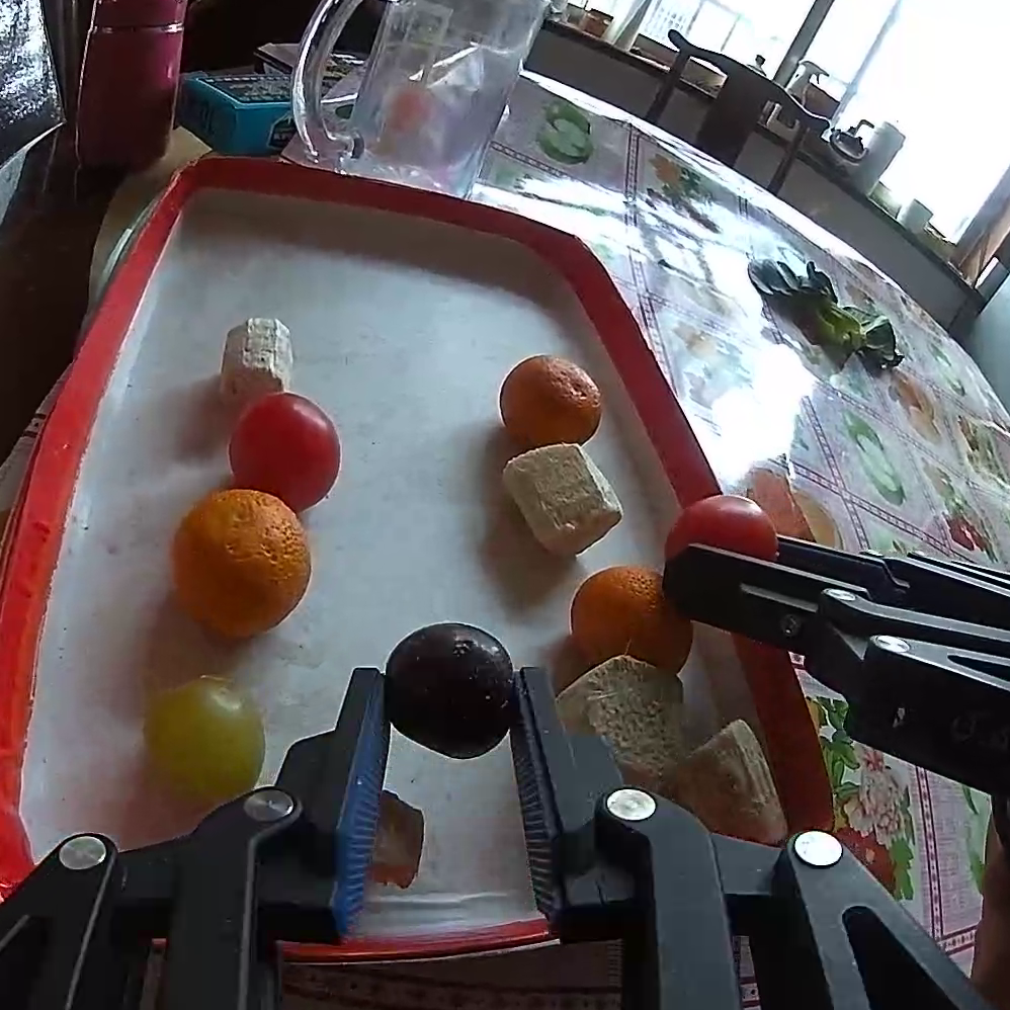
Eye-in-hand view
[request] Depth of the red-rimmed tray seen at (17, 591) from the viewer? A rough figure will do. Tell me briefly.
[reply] 4 inches.
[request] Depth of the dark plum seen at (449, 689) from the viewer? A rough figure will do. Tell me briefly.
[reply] 4 inches.
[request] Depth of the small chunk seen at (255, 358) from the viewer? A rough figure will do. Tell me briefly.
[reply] 7 inches.
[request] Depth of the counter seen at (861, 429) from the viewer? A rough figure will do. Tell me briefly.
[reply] 14 inches.
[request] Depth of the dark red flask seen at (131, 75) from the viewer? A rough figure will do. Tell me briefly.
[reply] 11 inches.
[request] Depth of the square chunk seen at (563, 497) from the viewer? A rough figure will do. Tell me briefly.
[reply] 7 inches.
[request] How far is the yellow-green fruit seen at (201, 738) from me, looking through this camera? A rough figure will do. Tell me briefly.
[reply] Approximately 4 inches.
